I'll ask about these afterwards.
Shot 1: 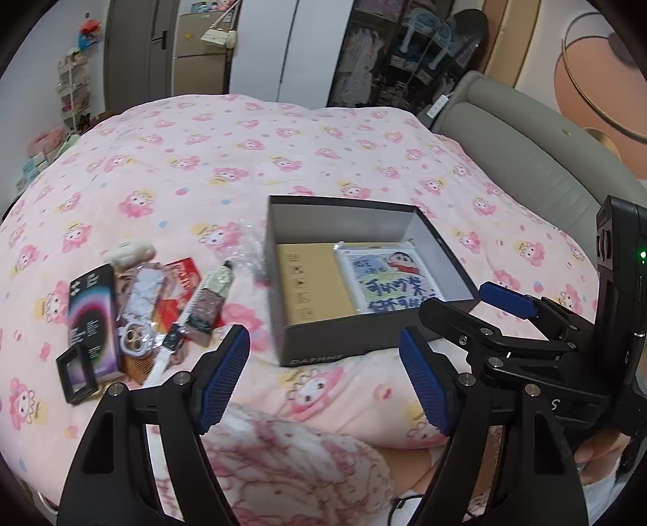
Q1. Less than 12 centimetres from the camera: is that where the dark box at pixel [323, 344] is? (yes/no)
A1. No.

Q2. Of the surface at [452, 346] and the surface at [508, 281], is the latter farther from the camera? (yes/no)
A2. Yes.

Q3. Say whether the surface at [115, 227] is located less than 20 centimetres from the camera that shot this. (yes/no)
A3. No.

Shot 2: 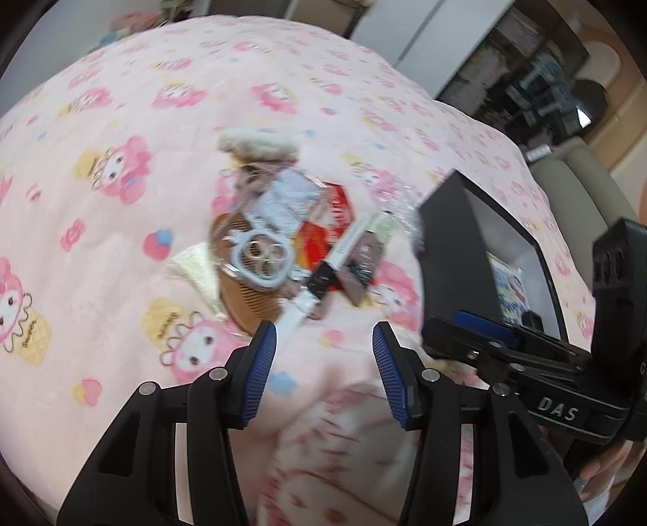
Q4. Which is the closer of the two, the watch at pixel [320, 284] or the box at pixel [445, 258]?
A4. watch

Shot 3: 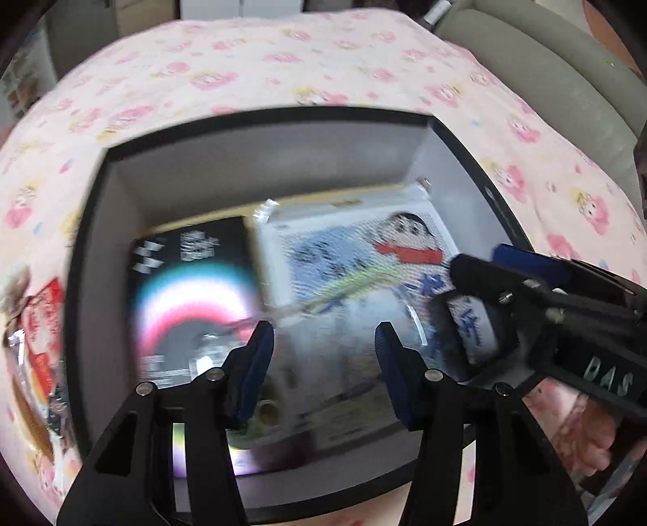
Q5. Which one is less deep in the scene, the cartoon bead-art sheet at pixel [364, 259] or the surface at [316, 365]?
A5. surface at [316, 365]

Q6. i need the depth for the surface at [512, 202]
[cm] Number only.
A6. 29.4

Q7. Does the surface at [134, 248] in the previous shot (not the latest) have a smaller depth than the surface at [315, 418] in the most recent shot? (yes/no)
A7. No.

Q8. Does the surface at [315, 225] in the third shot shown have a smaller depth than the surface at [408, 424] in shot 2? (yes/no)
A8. No.

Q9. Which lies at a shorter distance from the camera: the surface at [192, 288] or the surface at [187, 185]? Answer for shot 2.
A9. surface at [192, 288]

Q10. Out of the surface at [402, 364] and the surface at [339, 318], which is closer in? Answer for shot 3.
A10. surface at [402, 364]

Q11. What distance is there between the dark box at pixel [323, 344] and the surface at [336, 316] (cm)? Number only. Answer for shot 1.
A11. 8.0

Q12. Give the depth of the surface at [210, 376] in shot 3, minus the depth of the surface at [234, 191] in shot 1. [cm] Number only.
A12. -44.5

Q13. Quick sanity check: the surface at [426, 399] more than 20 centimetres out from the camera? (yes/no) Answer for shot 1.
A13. No.

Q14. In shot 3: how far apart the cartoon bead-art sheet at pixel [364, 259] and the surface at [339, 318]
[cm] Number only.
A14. 5.0

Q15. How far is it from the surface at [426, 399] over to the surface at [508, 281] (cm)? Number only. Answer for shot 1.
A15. 56.2

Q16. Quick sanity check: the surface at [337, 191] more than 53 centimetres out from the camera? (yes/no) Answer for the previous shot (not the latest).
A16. No.

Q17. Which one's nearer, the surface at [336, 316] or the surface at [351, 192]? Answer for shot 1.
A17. surface at [336, 316]

